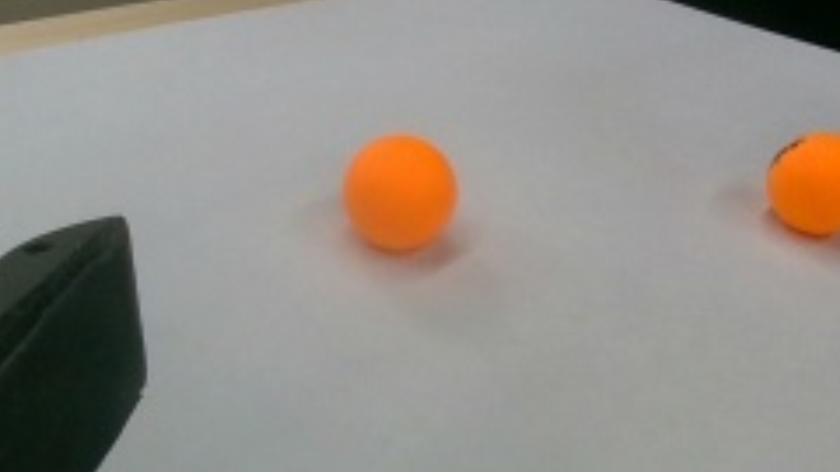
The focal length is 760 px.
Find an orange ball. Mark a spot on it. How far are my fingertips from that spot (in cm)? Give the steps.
Where the fingertips would meet: at (488, 246), depth ≈ 11.4 cm
Orange ball: at (400, 190), depth ≈ 25.1 cm
Forward = object depth - fingertip depth = 25.1 - 11.4 = 13.7 cm
Right of the fingertips ≈ -1.7 cm
Down from the fingertips ≈ -0.9 cm
Total distance = √(forward² + right² + down²) = √(13.7² + (-1.7)² + (-0.9)²) = 13.8 cm
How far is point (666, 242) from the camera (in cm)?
29.3
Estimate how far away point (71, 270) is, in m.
0.076
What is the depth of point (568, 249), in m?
0.282
